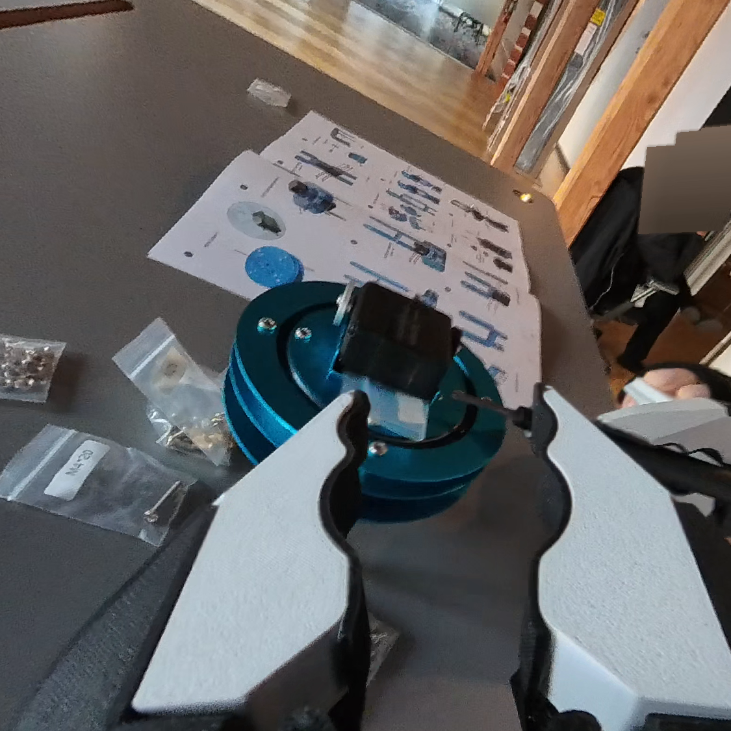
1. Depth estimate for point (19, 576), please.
roughly 19.5 centimetres
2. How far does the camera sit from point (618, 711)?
roughly 5.4 centimetres
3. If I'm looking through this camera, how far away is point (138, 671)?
roughly 6.7 centimetres
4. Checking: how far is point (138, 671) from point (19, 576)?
roughly 15.9 centimetres
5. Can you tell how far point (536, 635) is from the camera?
roughly 6.7 centimetres
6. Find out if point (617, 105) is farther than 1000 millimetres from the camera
yes
